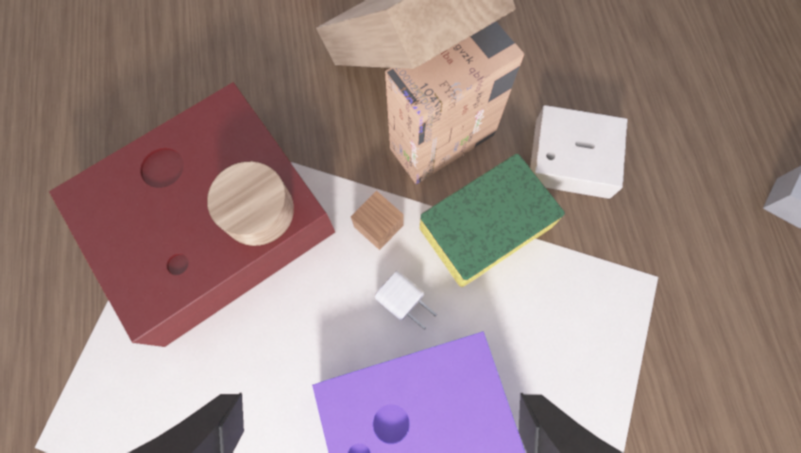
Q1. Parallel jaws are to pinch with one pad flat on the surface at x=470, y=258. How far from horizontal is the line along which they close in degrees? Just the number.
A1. 90

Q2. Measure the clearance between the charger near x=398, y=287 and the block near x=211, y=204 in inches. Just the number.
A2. 2.3

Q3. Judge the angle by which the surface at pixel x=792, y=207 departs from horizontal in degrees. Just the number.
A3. 90

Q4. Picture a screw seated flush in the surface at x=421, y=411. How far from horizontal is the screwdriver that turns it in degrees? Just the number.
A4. 90

